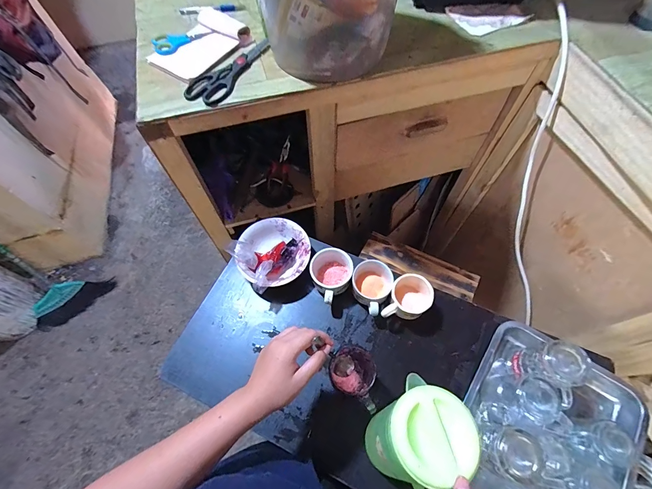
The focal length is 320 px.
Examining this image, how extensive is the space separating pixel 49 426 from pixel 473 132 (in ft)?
5.602

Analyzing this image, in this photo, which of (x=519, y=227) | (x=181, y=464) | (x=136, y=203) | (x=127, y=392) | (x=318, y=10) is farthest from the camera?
(x=136, y=203)

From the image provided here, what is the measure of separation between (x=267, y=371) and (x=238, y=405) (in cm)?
5.2

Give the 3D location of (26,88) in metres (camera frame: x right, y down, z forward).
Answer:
(-1.158, -0.604, 1.234)

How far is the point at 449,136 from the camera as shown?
2.559 feet

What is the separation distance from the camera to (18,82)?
1.186m

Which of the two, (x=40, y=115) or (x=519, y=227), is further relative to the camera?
(x=40, y=115)

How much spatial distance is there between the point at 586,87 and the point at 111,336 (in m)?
1.683

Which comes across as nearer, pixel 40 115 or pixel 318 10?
pixel 318 10

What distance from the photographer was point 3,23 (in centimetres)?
112.0

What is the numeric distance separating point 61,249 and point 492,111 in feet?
5.491

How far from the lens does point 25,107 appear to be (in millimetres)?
1221

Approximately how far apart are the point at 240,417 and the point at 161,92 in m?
0.520

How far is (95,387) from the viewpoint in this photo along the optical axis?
4.017 ft

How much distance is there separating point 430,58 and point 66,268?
1.628 metres

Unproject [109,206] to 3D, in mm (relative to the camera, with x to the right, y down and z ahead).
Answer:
(-1119, -195, 1646)

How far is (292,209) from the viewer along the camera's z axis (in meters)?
0.818

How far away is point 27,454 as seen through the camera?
1.092 meters

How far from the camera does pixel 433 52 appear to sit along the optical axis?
0.590m

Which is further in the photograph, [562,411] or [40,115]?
[40,115]

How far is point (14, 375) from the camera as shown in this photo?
1.220 metres

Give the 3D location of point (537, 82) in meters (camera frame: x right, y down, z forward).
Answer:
(0.443, -0.340, 0.668)

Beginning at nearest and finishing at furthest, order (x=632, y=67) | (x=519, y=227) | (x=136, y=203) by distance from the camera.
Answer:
1. (x=632, y=67)
2. (x=519, y=227)
3. (x=136, y=203)
